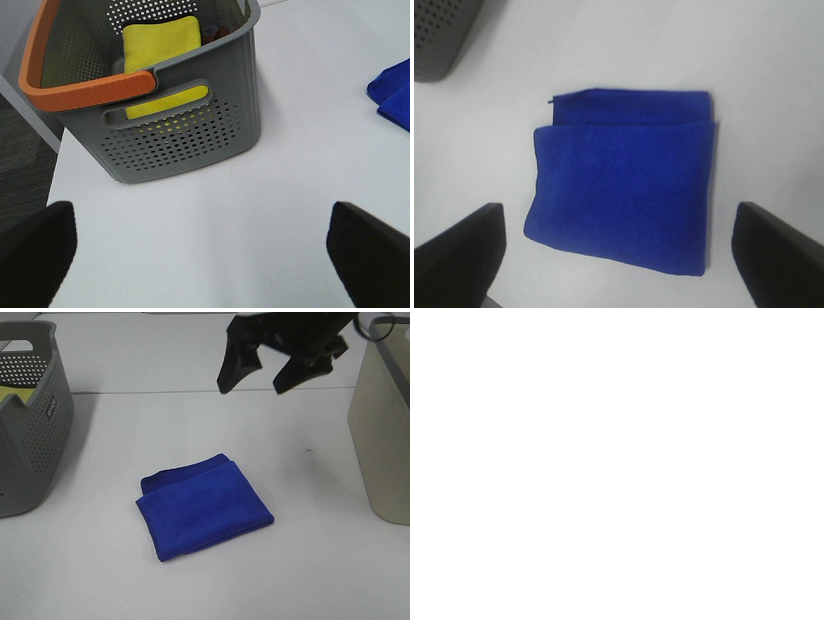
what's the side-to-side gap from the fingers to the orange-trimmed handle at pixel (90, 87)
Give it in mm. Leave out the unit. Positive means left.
98
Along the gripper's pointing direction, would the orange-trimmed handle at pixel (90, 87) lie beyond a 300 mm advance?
no
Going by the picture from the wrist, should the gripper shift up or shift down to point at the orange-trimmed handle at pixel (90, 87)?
up
